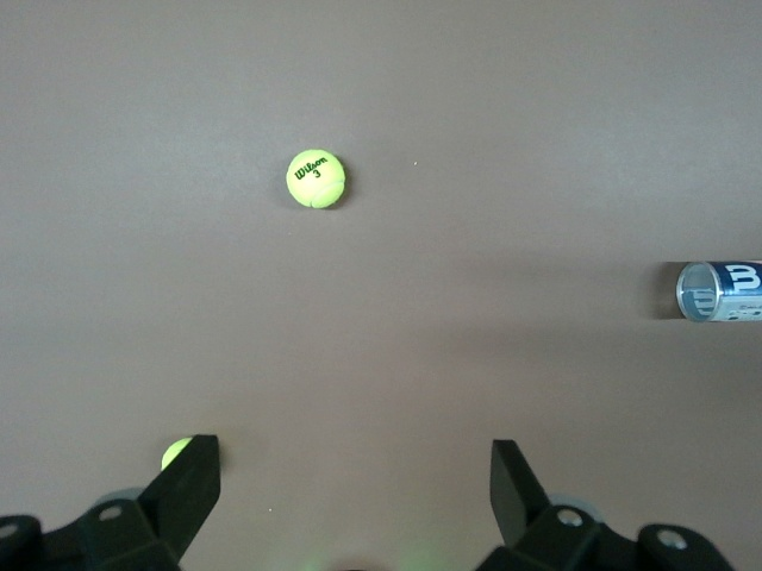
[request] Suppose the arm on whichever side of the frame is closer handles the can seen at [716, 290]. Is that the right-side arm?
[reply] yes
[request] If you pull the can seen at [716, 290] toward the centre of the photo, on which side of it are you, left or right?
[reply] left
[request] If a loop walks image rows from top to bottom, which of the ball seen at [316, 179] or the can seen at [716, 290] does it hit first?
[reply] the ball
